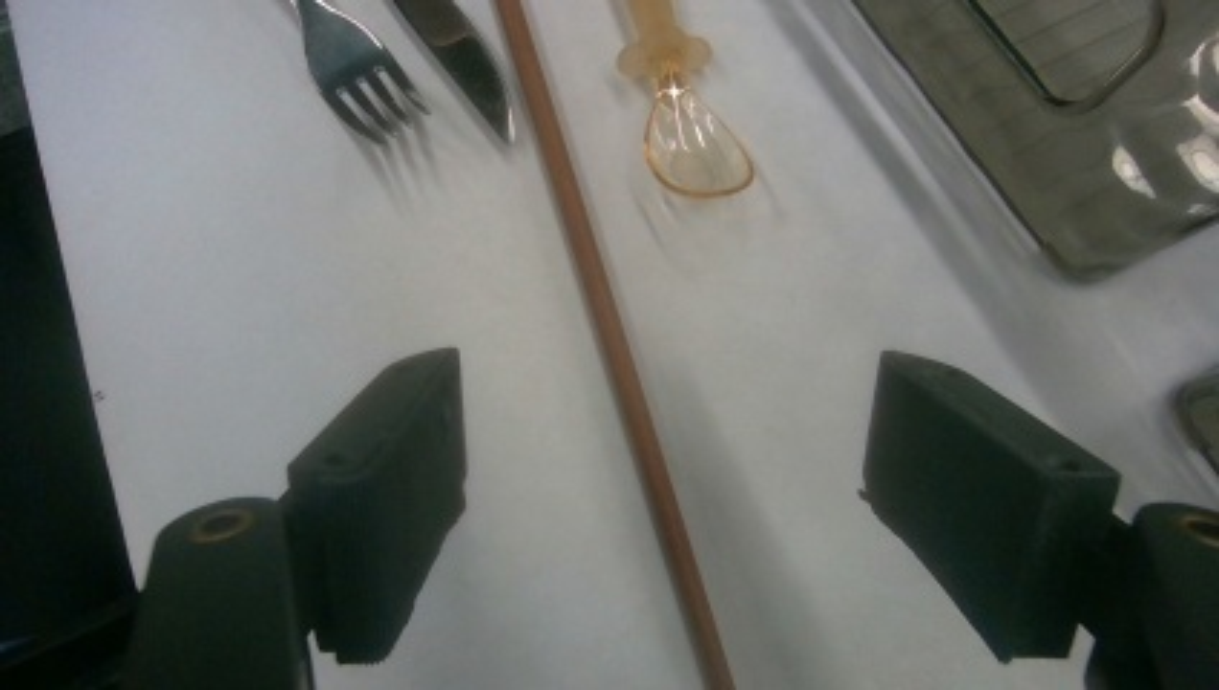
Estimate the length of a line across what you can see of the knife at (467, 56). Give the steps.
True span: about 1.5 cm
Edge pixels: (446, 73), (485, 43)
Apparent span = sqrt((485 - 446)^2 + (73 - 43)^2) = 49 px
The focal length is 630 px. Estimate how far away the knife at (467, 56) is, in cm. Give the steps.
Distance = focal length * true span / apparent span = 630 * 1.5 / 49 = 19.3 cm
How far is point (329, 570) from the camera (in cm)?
6.7
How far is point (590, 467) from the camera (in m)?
0.15
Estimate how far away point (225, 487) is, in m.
0.16
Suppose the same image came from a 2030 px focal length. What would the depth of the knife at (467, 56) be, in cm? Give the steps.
Distance = focal length * true span / apparent span = 2030 * 1.5 / 49 = 62.1 cm
